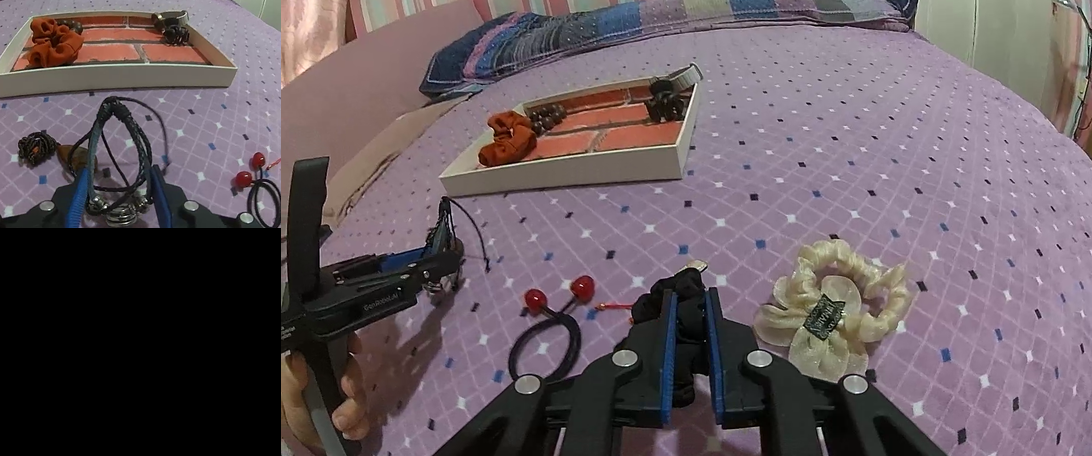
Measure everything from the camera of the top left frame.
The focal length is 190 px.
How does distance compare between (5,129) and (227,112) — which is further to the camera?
(227,112)

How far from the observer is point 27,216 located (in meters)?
0.059

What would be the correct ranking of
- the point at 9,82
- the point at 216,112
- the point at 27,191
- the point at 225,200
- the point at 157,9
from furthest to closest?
the point at 157,9 → the point at 216,112 → the point at 9,82 → the point at 225,200 → the point at 27,191

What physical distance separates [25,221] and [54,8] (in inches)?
23.18

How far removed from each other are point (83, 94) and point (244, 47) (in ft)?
1.423

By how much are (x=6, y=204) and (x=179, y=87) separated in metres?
0.229

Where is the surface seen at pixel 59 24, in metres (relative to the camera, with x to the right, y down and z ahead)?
(-0.162, -0.188, 0.340)

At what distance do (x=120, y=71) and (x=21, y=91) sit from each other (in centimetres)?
11.8

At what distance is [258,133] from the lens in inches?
8.08

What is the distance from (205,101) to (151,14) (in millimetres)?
266

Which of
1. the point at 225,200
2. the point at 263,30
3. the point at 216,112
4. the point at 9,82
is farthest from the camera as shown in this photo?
the point at 263,30

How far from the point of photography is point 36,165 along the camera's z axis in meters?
0.138

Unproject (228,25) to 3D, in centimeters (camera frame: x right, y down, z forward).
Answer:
(30.7, -30.0, 55.6)

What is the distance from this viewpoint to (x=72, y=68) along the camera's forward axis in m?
0.190

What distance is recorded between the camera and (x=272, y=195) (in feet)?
0.478

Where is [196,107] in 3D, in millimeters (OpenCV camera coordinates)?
(66, -8, 221)

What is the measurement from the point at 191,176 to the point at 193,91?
12.5 cm

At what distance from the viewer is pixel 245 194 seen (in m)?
0.146

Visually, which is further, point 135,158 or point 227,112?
point 227,112

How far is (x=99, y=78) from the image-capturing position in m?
0.208

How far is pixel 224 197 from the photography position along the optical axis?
0.143m

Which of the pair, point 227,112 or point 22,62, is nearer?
point 227,112

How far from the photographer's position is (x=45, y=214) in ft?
0.205
